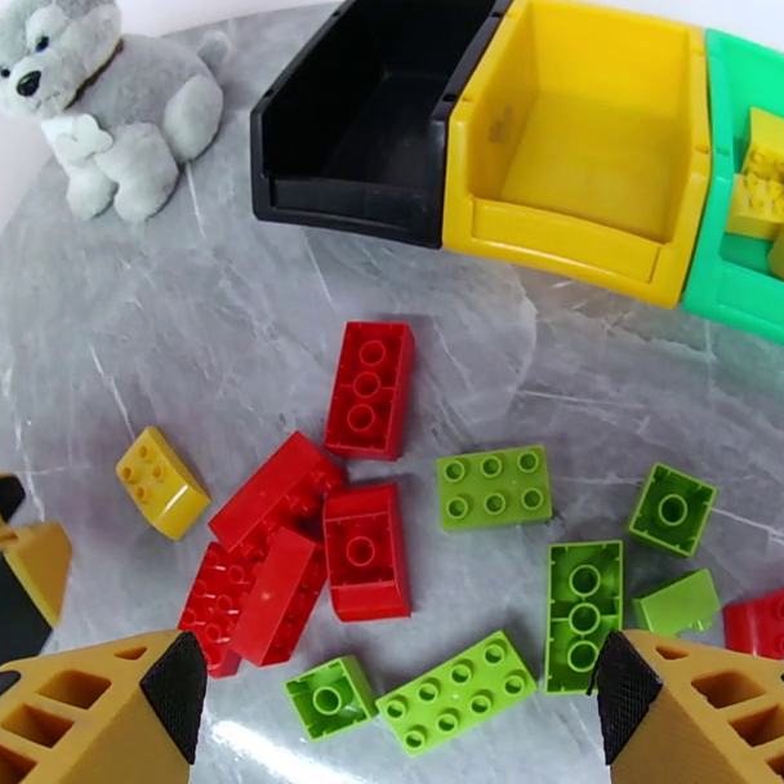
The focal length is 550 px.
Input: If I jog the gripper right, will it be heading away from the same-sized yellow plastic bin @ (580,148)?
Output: No.
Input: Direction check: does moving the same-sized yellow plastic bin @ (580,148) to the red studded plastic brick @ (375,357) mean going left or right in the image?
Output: Left.
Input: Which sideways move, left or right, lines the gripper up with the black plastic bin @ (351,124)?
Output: Left.
